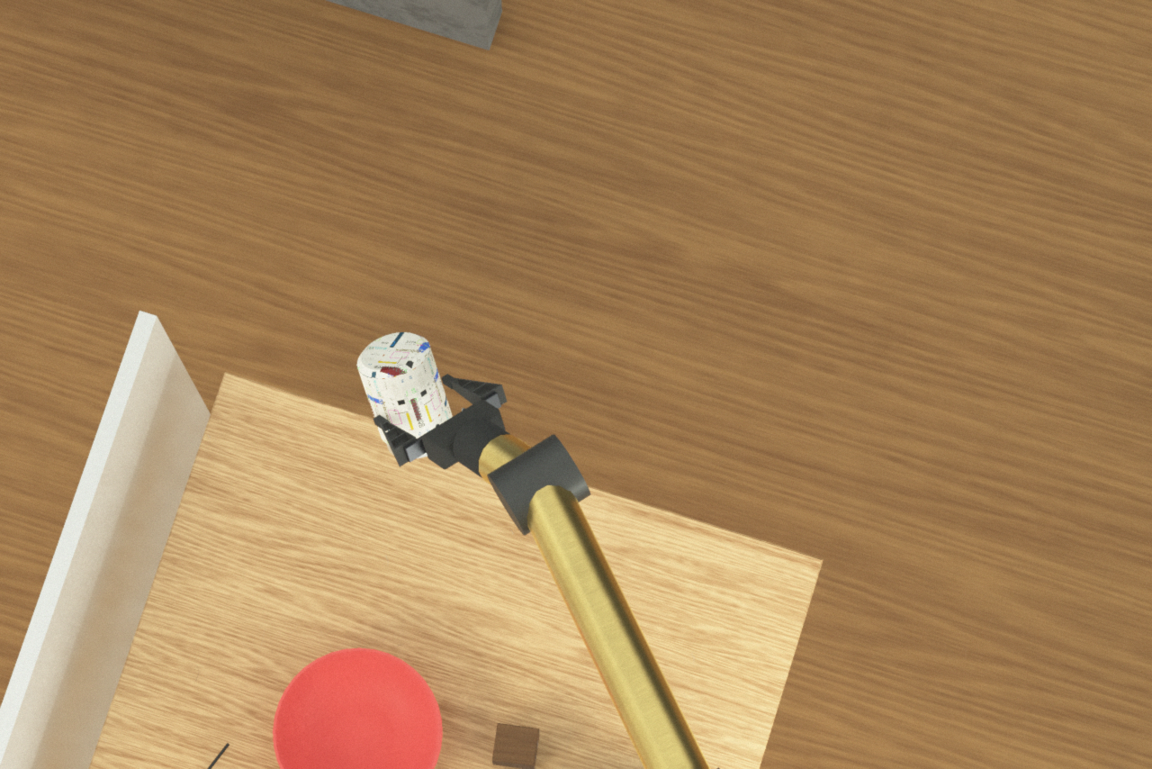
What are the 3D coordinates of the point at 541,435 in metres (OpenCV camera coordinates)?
(-0.049, 0.072, 4.857)

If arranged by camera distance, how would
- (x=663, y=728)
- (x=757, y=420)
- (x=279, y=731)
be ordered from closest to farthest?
(x=663, y=728) < (x=279, y=731) < (x=757, y=420)

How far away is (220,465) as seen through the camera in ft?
12.805

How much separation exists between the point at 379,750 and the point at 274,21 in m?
1.487

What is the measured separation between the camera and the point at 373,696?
3.847 meters

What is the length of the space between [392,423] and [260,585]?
32.5 centimetres

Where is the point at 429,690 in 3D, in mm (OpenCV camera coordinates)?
(-161, 337, 3795)

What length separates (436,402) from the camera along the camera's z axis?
3.667 meters

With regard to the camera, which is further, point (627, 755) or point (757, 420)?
point (757, 420)

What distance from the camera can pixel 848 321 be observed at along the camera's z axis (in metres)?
4.890

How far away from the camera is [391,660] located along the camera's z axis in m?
3.809

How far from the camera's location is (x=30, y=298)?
16.054 ft

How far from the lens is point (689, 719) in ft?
12.627

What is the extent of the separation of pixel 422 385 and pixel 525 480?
0.772 feet

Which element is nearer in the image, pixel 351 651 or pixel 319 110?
pixel 351 651

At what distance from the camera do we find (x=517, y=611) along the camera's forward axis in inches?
152.43

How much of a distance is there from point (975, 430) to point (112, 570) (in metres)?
1.414
